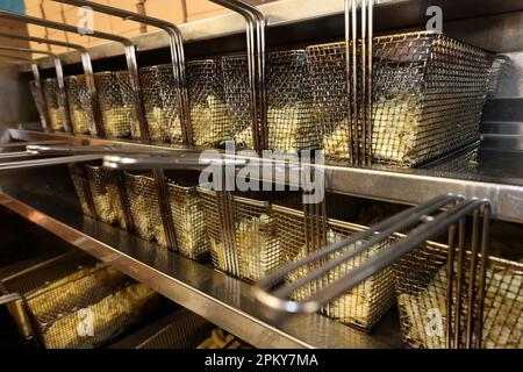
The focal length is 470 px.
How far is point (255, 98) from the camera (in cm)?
76.6
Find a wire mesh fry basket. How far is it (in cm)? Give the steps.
Position in the image: (405, 97)
Edges: (314, 104), (486, 90)
Size in pixels = √((486 - 314)² + (104 - 90)²) = 173 px
Real size ≈ 24.0 cm
Distance from the camera = focal length · real size / size in pixels = 470 · 24.0 / 173 = 65.2 cm
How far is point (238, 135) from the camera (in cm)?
84.7
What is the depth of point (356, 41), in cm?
63.5
